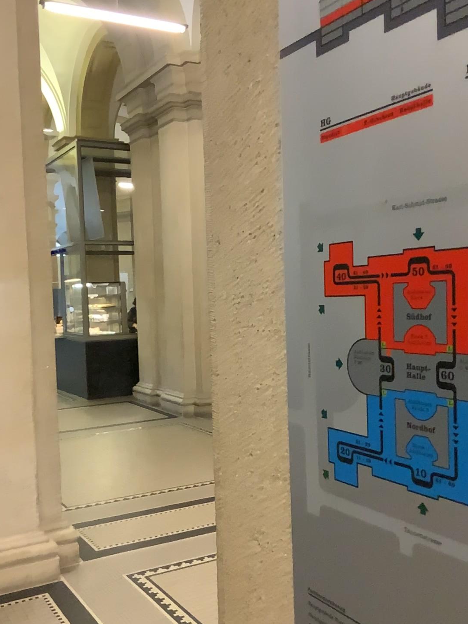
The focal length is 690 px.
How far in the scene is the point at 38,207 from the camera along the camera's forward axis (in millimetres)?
4182

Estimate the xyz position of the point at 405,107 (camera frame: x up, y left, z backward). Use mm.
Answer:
(180, -150, -615)

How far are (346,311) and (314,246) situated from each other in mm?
85

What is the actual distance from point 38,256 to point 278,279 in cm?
363

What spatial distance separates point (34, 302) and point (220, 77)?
348 cm

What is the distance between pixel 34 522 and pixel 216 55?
368 centimetres

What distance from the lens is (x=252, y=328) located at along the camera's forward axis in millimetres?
870

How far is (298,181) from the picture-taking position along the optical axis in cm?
76

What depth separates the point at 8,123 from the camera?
3.92 meters

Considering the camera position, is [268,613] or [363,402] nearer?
[363,402]

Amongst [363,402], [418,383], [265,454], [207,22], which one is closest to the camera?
[418,383]

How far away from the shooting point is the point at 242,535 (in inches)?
36.0

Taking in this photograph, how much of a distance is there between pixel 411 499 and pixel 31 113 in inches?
155

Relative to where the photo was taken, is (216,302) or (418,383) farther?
(216,302)

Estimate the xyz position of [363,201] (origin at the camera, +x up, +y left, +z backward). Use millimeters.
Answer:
(106, -124, -669)

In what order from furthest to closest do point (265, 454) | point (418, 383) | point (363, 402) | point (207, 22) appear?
point (207, 22), point (265, 454), point (363, 402), point (418, 383)

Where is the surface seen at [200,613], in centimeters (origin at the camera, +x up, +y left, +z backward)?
(-156, 17, -353)

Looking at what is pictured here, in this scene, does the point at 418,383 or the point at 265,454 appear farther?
the point at 265,454

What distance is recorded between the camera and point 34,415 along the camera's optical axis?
4.14m

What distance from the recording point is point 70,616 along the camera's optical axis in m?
3.45

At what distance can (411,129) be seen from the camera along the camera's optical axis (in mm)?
610

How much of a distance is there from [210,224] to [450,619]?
56 cm

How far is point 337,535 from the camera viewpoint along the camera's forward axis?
0.72 metres
